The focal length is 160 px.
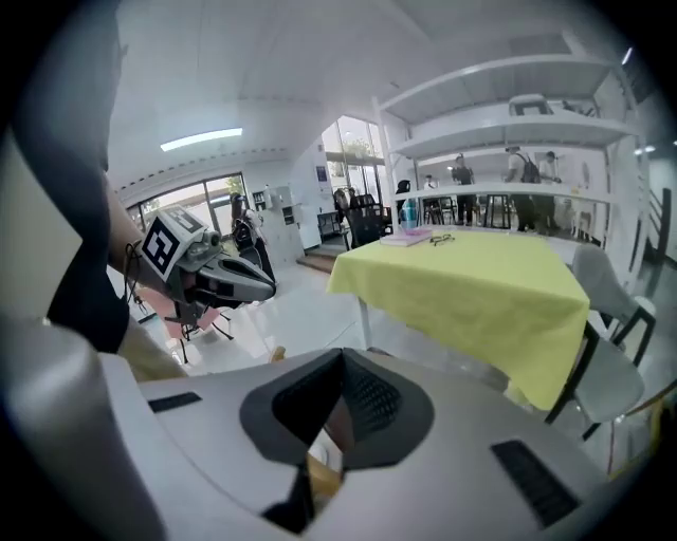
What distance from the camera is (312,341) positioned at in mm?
1363

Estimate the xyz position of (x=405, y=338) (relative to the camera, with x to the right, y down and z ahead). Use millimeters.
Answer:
(488, 511, 1114)

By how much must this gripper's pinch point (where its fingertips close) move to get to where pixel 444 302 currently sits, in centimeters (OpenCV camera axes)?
(29.4, 3.4, 28.9)

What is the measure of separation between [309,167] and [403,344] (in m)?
4.955

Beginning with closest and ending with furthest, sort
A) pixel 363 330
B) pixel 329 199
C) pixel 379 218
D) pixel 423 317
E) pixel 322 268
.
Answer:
pixel 423 317, pixel 363 330, pixel 379 218, pixel 322 268, pixel 329 199

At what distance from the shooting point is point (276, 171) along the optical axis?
3702 millimetres

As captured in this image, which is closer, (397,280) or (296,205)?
(397,280)

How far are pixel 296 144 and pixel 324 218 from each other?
212.4cm

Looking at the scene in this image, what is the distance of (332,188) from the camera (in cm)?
481.7

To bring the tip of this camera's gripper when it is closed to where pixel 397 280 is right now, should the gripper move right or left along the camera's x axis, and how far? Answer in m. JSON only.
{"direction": "right", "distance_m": 0.190}

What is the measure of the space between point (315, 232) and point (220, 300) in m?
4.214

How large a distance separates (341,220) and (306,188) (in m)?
1.437

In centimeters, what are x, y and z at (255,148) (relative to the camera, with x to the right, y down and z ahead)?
(-199.8, -287.2, 291.7)

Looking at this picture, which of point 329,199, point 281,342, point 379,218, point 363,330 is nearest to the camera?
point 363,330

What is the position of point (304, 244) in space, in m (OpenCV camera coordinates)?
(-0.978, -0.709, 4.115)

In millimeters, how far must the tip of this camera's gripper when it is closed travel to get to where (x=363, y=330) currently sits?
767

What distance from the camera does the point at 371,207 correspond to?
2.030 m

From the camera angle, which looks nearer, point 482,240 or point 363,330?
point 482,240

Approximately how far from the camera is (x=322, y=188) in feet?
14.857

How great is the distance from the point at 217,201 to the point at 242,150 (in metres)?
1.393

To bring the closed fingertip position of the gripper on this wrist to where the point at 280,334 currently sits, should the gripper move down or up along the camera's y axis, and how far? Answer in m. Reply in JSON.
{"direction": "down", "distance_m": 0.587}

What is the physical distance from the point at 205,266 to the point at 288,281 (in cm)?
276.6

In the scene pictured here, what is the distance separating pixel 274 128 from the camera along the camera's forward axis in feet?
7.789

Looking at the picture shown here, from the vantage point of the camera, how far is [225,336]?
60.04 inches

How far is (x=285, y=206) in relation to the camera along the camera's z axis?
141.32 inches

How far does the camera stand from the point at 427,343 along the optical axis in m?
1.006
